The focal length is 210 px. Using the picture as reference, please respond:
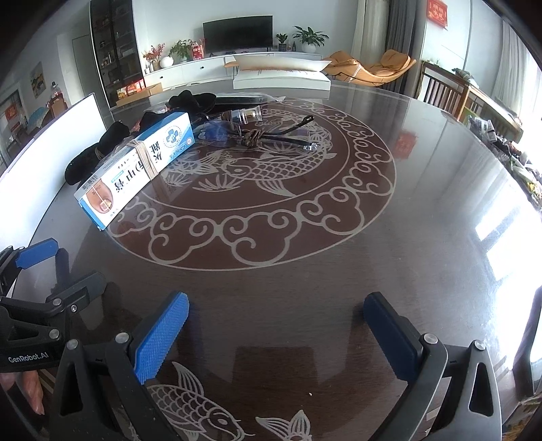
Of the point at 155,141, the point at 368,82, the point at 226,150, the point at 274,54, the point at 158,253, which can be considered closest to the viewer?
the point at 158,253

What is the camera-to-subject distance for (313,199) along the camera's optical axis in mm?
163

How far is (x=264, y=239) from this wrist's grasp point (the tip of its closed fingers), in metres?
0.035

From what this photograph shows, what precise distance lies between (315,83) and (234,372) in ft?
1.576

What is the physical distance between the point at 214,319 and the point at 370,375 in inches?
3.74

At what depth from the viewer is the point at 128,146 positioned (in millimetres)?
151

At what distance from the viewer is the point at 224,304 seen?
0.377 ft

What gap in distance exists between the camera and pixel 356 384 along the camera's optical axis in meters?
0.085

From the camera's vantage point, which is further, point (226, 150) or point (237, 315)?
point (226, 150)

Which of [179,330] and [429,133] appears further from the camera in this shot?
[429,133]

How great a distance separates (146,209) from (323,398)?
7.56 inches

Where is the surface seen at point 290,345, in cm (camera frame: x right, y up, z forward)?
(0.9, -6.0, 10.1)

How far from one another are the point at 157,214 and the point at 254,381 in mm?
145

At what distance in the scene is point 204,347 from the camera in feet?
0.326

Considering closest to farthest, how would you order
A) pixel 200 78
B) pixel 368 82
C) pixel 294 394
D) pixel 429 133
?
pixel 294 394, pixel 429 133, pixel 368 82, pixel 200 78

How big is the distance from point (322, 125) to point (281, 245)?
19.6 cm

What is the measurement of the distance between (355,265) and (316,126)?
0.197m

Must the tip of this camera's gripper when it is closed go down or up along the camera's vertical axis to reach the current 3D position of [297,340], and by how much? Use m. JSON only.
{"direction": "down", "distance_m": 0.022}

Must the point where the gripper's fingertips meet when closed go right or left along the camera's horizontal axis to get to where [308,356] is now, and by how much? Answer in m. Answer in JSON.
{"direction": "right", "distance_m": 0.018}

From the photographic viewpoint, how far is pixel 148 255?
133 millimetres

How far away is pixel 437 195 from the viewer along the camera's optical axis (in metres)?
0.172

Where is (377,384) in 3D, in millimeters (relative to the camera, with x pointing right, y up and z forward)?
(58, -85, 83)

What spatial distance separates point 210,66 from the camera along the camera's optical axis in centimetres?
200.6

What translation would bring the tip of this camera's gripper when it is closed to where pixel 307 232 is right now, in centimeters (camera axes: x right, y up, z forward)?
(2.2, 3.7, 1.5)

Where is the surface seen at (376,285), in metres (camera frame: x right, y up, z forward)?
(0.066, -0.033, 0.120)

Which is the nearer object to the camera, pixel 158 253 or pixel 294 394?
pixel 294 394

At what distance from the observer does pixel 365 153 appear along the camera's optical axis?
20.8 cm
